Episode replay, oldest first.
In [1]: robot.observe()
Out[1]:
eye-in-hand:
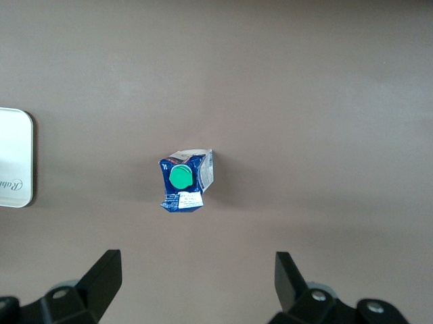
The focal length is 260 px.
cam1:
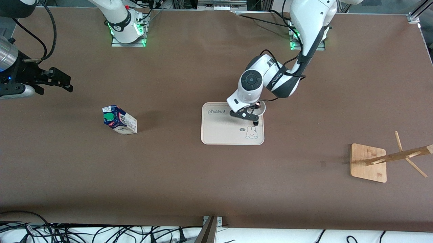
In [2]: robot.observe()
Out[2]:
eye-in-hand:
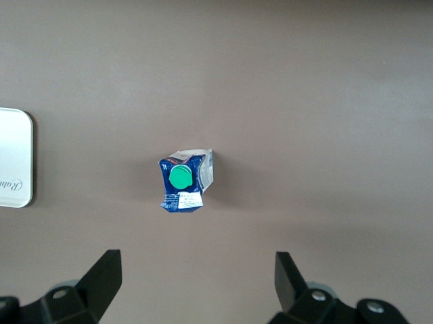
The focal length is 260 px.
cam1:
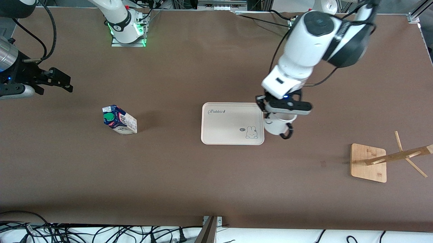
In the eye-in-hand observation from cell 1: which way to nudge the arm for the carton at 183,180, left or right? left
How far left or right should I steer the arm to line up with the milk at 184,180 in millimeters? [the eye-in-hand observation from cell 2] left: 34 millimetres
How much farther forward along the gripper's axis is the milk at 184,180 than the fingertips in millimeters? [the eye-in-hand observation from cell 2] about 205 millimetres
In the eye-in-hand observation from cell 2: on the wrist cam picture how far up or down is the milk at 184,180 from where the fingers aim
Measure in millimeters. up: 13 millimetres
